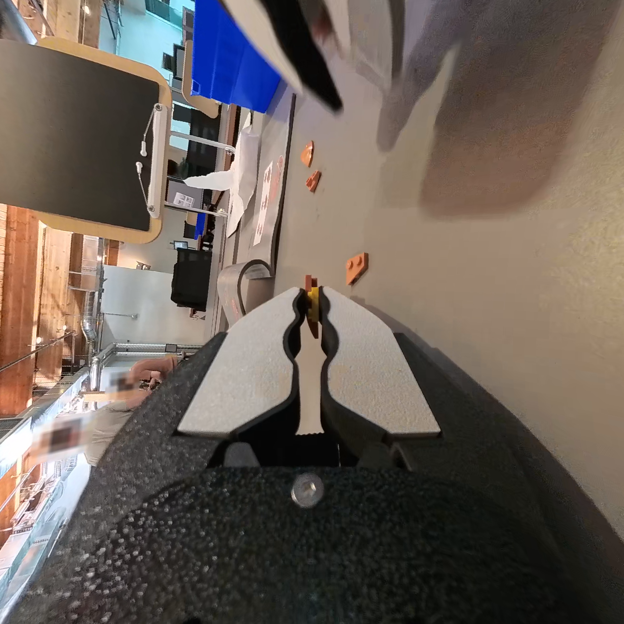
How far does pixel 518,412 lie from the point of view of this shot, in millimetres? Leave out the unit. 76
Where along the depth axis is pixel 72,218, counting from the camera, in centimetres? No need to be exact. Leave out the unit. 53
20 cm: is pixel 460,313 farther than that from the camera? no
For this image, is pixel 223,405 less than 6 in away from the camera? yes
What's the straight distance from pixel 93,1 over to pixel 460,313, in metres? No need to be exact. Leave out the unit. 8.38
